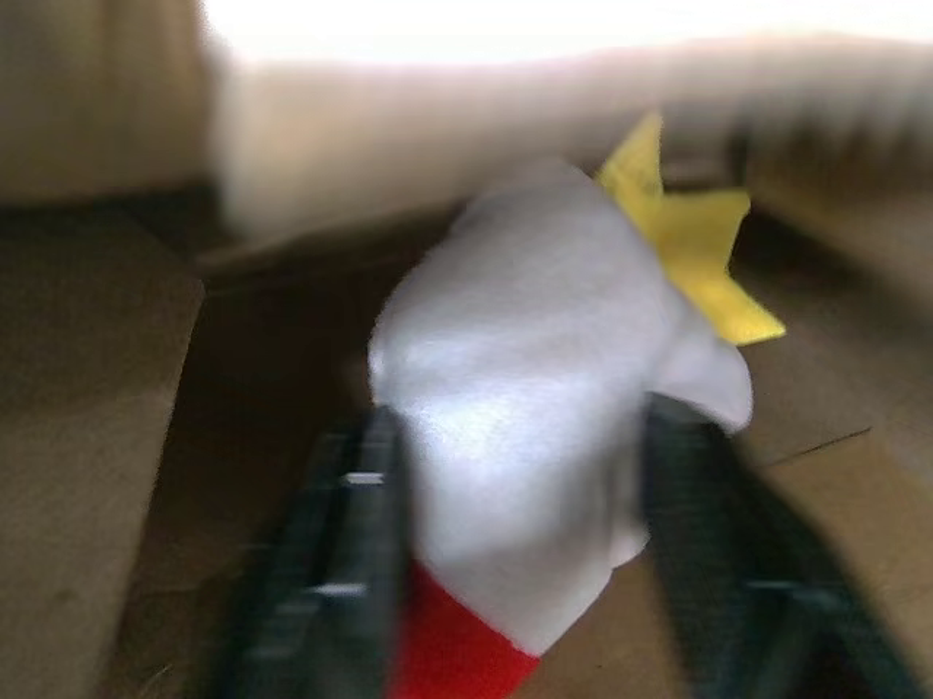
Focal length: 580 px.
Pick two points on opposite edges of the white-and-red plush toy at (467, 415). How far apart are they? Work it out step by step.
True size: about 5.9 cm
Opposite edges: (373, 330), (628, 560)
Apparent size = sqrt((628 - 373)^2 + (560 - 330)^2) = 343 px
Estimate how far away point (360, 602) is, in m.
0.065
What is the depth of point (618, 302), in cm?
9.8
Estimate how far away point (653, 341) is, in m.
0.098
